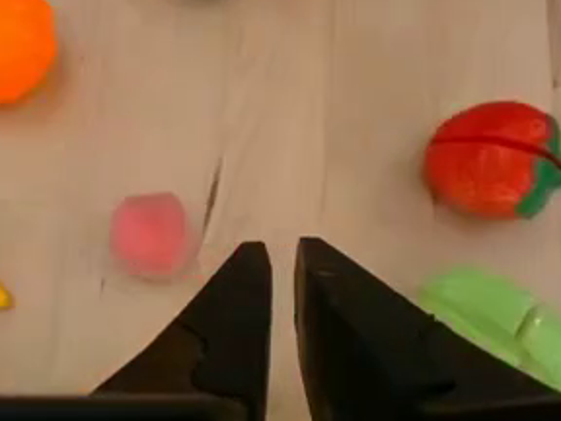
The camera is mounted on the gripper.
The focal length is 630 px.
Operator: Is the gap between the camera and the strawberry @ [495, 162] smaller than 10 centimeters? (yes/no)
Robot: No.
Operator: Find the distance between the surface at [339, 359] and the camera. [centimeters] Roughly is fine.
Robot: Approximately 7 centimeters.
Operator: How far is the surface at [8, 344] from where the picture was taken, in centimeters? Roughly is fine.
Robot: Approximately 22 centimeters.
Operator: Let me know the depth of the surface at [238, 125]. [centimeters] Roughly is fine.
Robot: Approximately 26 centimeters.
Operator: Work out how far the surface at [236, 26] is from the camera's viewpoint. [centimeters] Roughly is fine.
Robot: Approximately 27 centimeters.
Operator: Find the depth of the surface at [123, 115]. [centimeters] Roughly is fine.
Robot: Approximately 25 centimeters.
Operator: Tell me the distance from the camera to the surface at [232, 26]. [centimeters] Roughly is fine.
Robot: Approximately 27 centimeters.
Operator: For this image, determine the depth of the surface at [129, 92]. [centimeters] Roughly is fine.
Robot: Approximately 25 centimeters.
